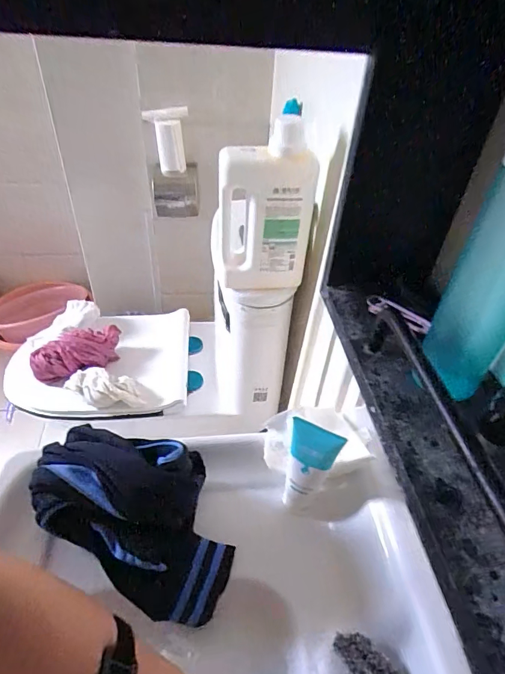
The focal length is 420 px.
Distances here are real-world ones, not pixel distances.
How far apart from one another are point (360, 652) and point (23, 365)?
1007 millimetres

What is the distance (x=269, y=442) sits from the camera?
0.534m

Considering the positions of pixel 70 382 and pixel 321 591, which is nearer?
pixel 321 591

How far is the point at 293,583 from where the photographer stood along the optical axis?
0.490 metres

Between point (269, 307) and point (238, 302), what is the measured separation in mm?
61

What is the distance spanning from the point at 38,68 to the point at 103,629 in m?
1.392

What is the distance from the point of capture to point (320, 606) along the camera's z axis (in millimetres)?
471

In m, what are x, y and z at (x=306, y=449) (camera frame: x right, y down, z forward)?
(0.060, 0.124, 0.460)

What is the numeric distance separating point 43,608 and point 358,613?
322 mm

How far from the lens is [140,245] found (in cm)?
156.3

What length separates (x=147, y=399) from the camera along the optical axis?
101.0cm

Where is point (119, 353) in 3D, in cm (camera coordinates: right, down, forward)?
(-36.8, 4.6, 116.2)

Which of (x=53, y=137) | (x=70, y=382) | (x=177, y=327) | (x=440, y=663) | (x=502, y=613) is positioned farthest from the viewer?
(x=53, y=137)

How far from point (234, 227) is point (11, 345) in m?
1.206

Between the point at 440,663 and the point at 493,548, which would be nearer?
the point at 493,548

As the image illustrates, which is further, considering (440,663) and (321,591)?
(321,591)

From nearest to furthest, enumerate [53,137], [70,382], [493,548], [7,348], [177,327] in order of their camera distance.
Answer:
[493,548] → [70,382] → [177,327] → [53,137] → [7,348]

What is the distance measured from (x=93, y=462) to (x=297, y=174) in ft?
1.637

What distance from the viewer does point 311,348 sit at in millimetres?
714

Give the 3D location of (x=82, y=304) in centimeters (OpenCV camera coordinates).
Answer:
(-48.0, -9.3, 118.3)

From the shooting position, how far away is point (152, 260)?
62.72 inches

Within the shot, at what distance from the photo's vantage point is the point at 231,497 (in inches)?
21.46

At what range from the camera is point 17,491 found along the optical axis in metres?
0.486
